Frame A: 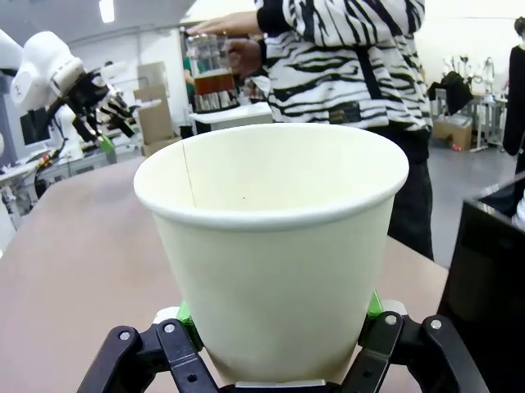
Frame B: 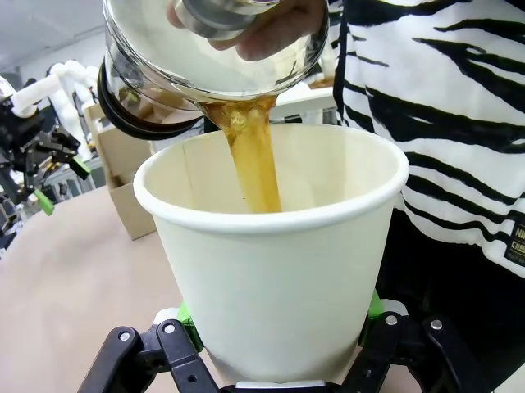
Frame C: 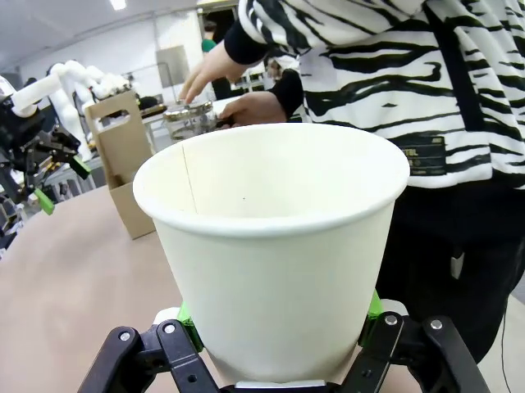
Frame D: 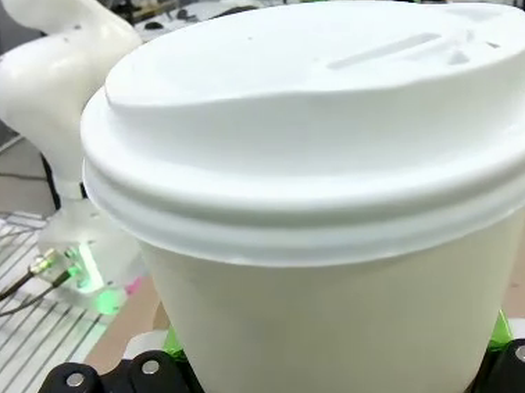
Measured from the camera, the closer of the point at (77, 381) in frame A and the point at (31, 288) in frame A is the point at (77, 381) in frame A.
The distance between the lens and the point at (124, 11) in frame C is 4260mm.
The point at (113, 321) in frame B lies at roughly 295mm from the camera.
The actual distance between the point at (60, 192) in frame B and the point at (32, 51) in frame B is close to 4482mm.
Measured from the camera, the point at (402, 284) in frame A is 271mm away.
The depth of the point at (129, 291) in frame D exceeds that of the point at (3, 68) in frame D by 191mm.
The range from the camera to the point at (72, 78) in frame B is 1800mm.
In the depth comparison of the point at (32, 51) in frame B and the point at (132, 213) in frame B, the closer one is the point at (132, 213) in frame B.
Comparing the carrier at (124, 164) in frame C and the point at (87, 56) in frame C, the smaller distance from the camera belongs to the carrier at (124, 164) in frame C.
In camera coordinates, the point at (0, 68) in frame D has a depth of 579mm.
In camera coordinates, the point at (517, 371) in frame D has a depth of 89mm.
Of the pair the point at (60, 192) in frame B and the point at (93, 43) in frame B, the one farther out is the point at (93, 43) in frame B.
